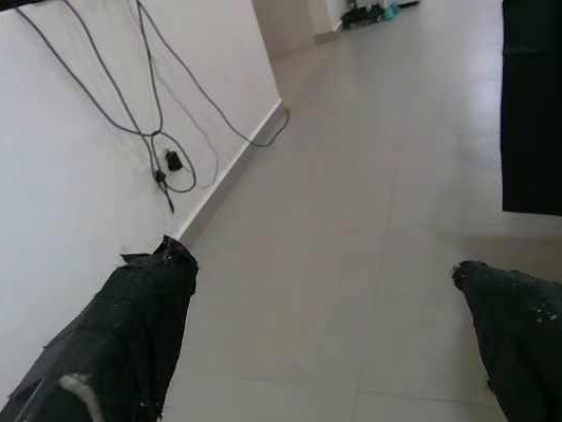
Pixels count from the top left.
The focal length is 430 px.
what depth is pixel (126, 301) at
Roughly 2.9 in
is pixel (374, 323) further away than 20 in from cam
Yes
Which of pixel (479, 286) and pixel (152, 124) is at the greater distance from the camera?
Pixel (152, 124)
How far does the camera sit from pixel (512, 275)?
Roughly 3.5 in
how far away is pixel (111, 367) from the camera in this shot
Roughly 2.5 in
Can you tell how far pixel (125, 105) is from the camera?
Roughly 51.2 in
